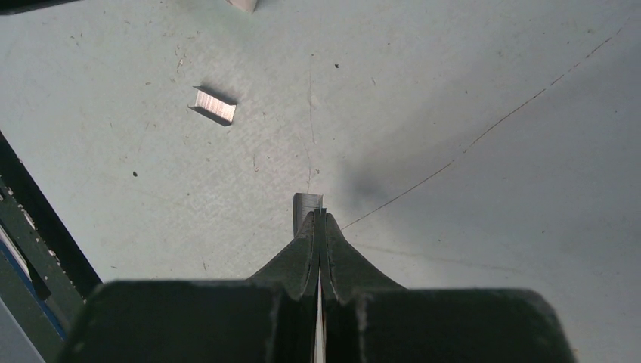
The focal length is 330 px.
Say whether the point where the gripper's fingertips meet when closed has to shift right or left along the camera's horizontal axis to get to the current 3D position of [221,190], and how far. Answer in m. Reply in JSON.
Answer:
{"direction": "left", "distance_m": 0.060}

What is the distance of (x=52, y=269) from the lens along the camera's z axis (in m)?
0.29

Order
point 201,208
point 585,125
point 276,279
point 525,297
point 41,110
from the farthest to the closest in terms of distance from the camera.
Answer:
point 41,110 > point 201,208 > point 585,125 > point 276,279 > point 525,297

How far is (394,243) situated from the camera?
0.553 ft

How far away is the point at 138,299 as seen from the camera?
32mm

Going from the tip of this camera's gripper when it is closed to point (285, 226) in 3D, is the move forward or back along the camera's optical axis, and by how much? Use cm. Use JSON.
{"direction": "forward", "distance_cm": 4.0}

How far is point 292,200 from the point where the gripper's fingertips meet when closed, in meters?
0.04

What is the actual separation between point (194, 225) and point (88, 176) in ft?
0.33

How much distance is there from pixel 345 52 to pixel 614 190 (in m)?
0.13

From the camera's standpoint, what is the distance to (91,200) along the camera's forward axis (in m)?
0.25

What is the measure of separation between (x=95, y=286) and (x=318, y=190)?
0.24m

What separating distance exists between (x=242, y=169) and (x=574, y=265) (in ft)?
0.56

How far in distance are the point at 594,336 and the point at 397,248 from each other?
0.310 feet

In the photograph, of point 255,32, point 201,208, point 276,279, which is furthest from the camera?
point 201,208

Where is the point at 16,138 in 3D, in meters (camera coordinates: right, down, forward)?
(-0.246, -0.035, 0.259)

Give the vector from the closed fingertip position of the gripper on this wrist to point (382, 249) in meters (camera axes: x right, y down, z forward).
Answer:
(0.033, 0.019, 0.023)

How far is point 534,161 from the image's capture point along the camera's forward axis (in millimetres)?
136

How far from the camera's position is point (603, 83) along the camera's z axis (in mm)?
121

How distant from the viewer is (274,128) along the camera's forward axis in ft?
0.57

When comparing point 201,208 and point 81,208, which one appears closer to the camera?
point 201,208

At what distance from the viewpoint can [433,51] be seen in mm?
138

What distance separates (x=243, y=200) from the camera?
19.5cm

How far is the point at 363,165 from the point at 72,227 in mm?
251

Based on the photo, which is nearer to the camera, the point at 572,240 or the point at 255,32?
the point at 572,240

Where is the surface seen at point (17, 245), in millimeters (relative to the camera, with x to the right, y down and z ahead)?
(-283, 59, 298)

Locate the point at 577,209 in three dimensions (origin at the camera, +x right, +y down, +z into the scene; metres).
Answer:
(0.107, 0.011, 0.135)

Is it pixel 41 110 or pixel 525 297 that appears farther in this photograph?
pixel 41 110
